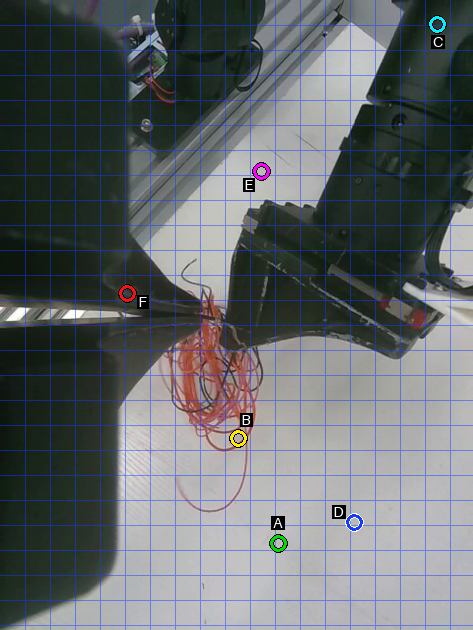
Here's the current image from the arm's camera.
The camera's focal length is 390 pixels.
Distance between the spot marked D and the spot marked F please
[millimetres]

396 mm

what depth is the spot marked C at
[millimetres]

143 mm

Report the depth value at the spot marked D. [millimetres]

386 mm

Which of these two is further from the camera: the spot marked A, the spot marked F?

The spot marked A

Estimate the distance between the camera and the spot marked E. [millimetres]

441 mm

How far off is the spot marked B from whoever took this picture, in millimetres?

378 mm

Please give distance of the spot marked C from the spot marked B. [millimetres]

334 mm

